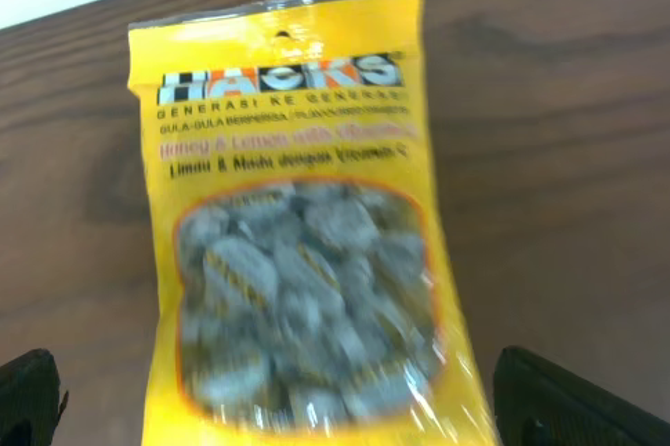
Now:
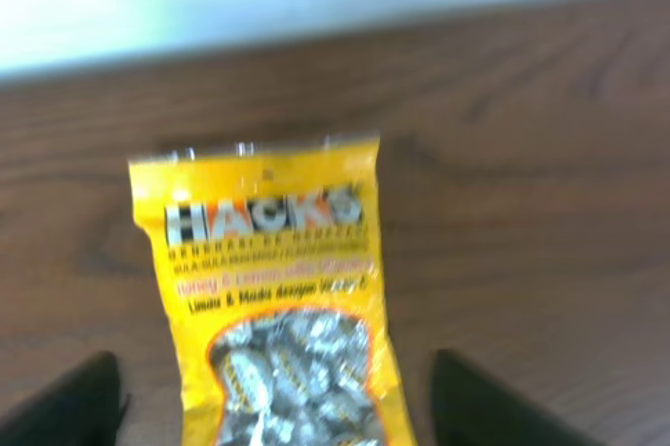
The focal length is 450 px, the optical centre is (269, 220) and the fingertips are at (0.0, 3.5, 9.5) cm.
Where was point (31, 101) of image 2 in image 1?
[25, 41]
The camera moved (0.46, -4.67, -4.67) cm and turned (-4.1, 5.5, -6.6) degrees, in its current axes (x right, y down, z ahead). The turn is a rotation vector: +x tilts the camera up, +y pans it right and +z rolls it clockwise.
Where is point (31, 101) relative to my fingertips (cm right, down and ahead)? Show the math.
Same point in image 1: (25, 41)
Lens distortion: small
Corrected for the turn = (25, 41) rotated by (4.1, -5.5, 6.6) degrees = (-17, -42)
Shift in y = -42 - 101 = -143 px
Pixels from centre = -42 - 220 = -262 px
Depth = (focal length * move down - pixels from centre * move ahead) / shift = (450 * (-4.67) - (-262) * (-4.67)) / (-143) = (-2101.5 - 1223.54) / (-143) = -3325.04 / (-143) = 23.3 cm
Right of the camera = (x - centre x) * depth / focal length = (31 - 269) * 23.3 / 450 = -12.3 cm
Down from the camera = (y - centre y) * depth / focal length = (101 - 220) * 23.3 / 450 = -6.2 cm
Offset = (right, down, depth) - fingertips = (-12.3, -6.2, 23.3) - (0.0, 3.5, 9.5) = (-12.3, -9.7, 13.8) cm
Would closing now pinch that exact spot? no
